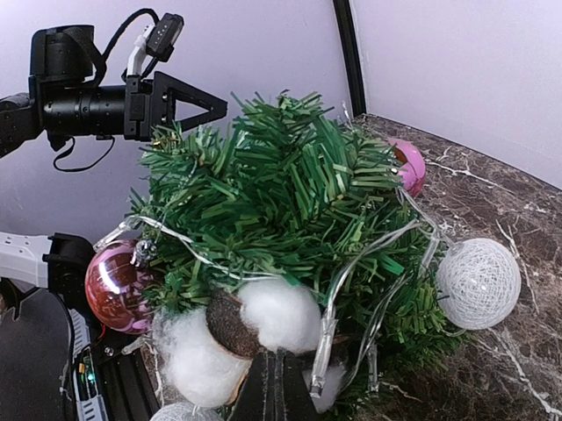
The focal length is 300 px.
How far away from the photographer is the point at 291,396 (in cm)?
6.6

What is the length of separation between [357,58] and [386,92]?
12.1 cm

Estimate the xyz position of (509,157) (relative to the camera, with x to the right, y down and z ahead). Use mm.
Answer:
(483, -110, 476)

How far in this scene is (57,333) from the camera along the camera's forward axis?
0.409 meters

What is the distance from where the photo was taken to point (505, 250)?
120 mm

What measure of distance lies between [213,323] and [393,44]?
0.718 meters

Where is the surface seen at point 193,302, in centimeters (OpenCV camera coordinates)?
(-2.9, 3.3, 10.4)

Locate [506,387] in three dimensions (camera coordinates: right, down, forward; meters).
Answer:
(0.244, 0.184, 0.211)

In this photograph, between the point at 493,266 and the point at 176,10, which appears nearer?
the point at 493,266

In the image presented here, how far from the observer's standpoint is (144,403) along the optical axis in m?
0.295

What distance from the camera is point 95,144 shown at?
0.504 m

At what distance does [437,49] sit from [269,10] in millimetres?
371

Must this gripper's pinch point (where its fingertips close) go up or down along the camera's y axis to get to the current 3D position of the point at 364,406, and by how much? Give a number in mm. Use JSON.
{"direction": "down", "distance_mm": 147}

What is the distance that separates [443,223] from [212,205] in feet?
1.341

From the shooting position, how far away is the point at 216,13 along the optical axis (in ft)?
1.662

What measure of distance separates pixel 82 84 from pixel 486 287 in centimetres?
38.3

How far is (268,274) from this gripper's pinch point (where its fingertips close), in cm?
3.1

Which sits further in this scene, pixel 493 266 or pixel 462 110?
pixel 462 110

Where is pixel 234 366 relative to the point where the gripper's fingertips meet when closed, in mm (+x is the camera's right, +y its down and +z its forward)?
(-14, 3, 3)

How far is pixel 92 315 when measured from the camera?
382mm

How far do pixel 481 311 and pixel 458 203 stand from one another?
14.81 inches

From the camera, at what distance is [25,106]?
0.743 feet

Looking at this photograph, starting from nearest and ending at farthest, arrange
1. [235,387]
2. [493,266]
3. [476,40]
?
1. [235,387]
2. [493,266]
3. [476,40]

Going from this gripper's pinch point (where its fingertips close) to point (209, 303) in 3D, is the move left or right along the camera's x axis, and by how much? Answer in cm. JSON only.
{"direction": "left", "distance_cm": 2.3}

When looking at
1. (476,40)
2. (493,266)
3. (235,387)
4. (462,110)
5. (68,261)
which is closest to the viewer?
(235,387)

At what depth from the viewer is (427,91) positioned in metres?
0.585

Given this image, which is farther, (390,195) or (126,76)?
(126,76)
